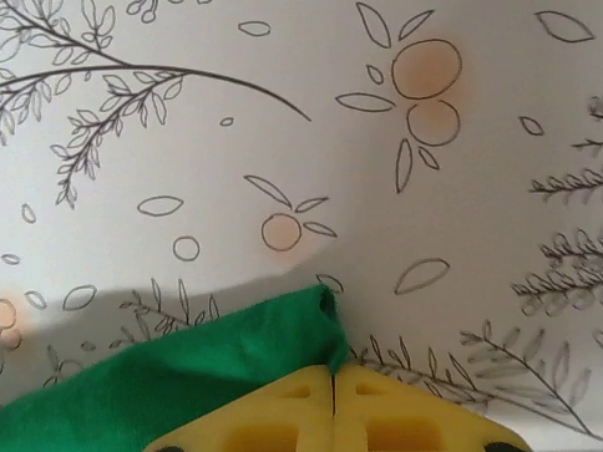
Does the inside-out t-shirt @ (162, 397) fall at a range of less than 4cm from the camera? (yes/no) no
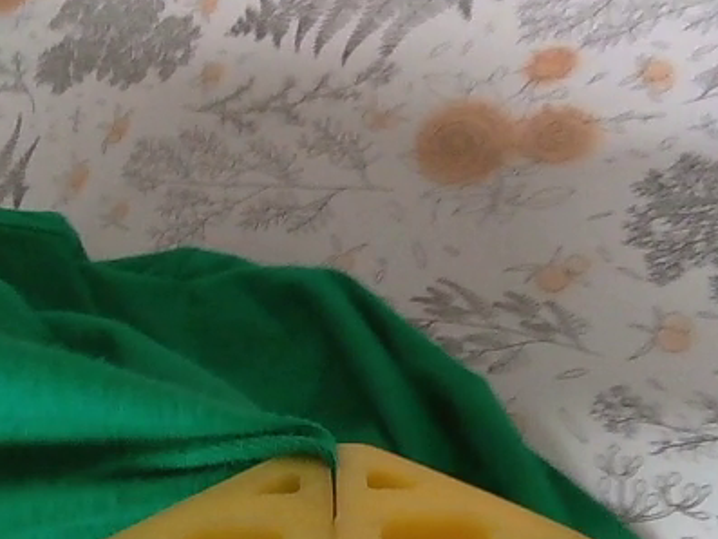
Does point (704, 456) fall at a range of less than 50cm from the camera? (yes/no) yes
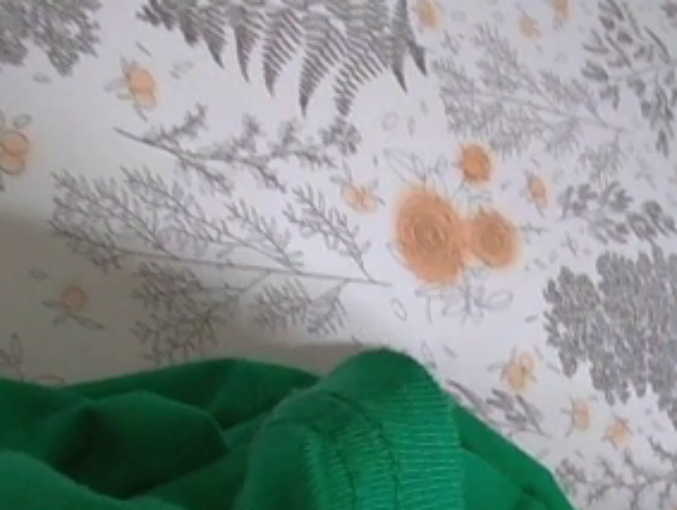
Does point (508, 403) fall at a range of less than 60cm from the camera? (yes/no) yes
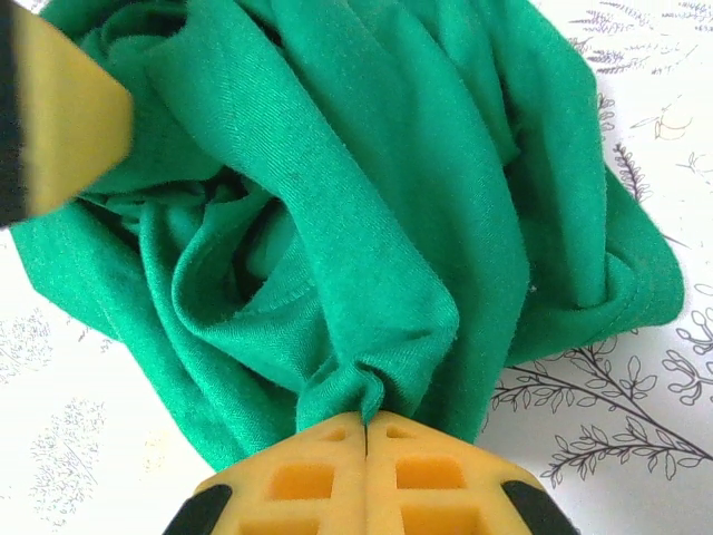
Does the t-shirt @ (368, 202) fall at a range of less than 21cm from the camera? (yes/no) yes
